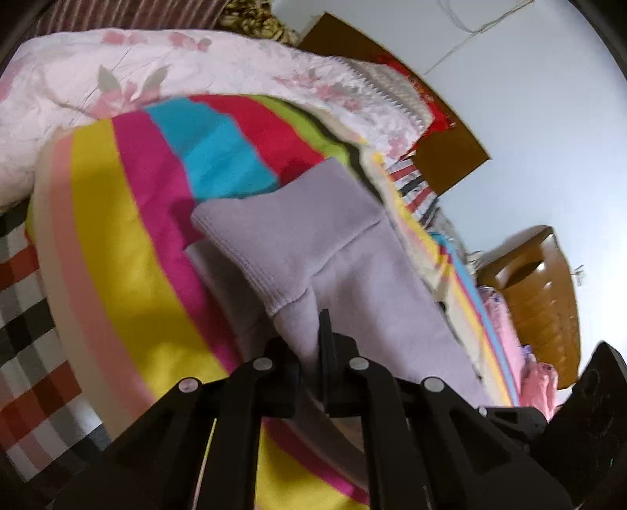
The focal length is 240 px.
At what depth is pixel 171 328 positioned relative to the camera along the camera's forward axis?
104 mm

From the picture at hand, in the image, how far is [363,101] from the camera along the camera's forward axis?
0.850 m

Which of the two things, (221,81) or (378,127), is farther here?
(378,127)

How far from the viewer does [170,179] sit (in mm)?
132

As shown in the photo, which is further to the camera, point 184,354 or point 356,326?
point 356,326

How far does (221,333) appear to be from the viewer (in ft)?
0.380

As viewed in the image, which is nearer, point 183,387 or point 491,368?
point 183,387

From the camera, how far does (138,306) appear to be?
0.330 ft

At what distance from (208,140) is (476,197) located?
1538mm

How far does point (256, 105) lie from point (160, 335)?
0.772 feet

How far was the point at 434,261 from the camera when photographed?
0.315m

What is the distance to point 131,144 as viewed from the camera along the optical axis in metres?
0.135

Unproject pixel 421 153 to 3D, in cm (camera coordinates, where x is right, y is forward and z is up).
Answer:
(65.4, 124.3, 62.0)

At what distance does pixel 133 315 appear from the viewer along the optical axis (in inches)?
3.85

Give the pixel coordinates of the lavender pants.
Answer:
(352,283)

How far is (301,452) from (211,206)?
0.152m

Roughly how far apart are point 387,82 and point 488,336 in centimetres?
109.7

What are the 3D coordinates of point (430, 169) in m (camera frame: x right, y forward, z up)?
(0.710, 1.266, 0.532)
